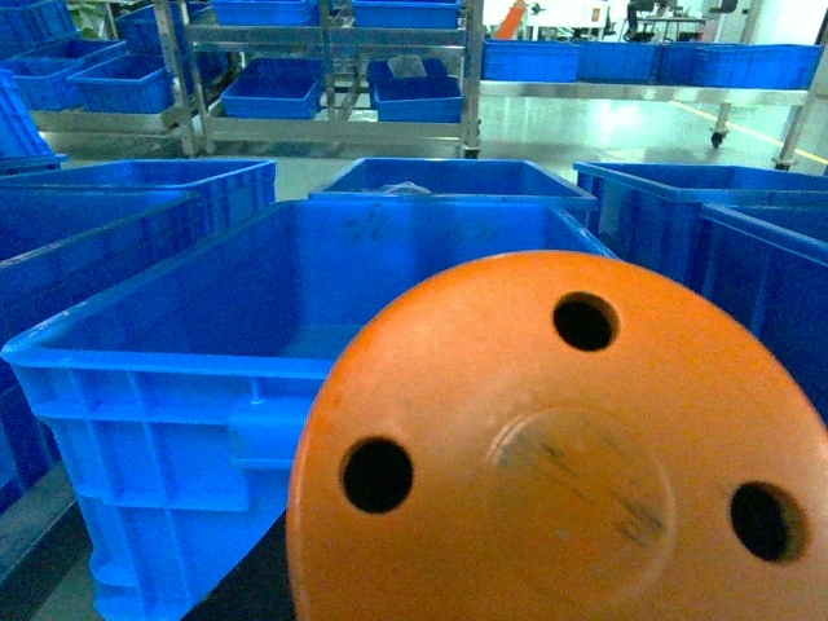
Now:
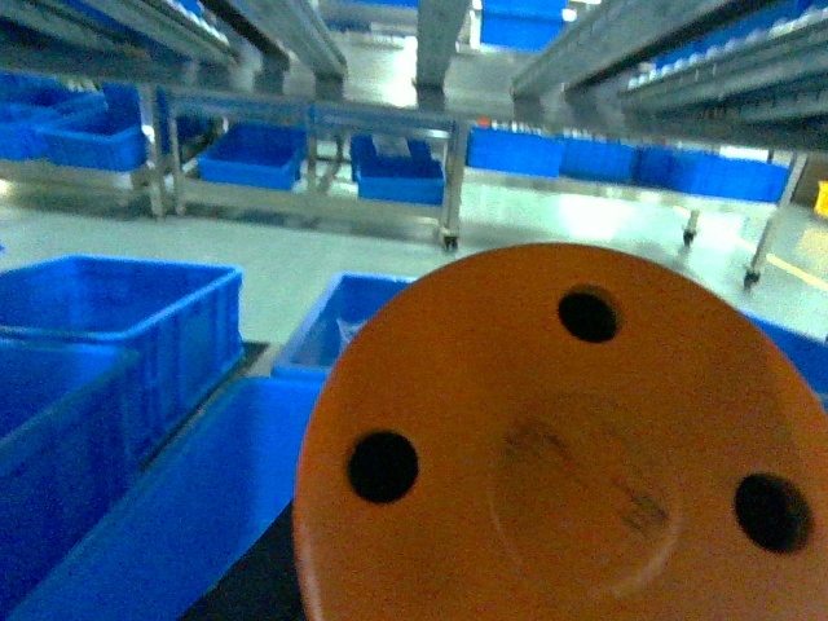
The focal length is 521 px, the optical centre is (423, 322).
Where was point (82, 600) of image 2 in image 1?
[192, 280]
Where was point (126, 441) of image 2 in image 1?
hidden
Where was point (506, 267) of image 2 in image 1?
moved
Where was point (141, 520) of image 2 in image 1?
[223, 254]
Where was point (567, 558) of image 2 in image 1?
on the gripper
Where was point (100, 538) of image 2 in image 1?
[198, 250]
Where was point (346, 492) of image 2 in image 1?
on the gripper
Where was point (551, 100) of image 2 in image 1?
out of view
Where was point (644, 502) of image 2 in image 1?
on the gripper
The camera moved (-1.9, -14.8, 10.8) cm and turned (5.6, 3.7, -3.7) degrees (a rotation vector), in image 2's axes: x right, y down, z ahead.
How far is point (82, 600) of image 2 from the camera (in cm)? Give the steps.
Same point in image 1: (192, 280)
Lens distortion: small
Corrected for the turn = (192, 280) rotated by (-5.6, -3.7, 3.7) degrees = (153, 314)
Shift in y = 314 - 600 = -286 px
Pixels from centre = 314 - 322 = -8 px
Depth = (focal length · move down - pixels from centre · move ahead) / shift = (521 · (-14.8) - (-8) · 10.8) / (-286) = (-7710.8 - (-86.4)) / (-286) = -7624.4 / (-286) = 26.7 cm
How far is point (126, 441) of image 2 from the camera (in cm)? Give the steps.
Same point in image 1: hidden, so can't triangulate
Estimated depth ≈ 52.1 cm
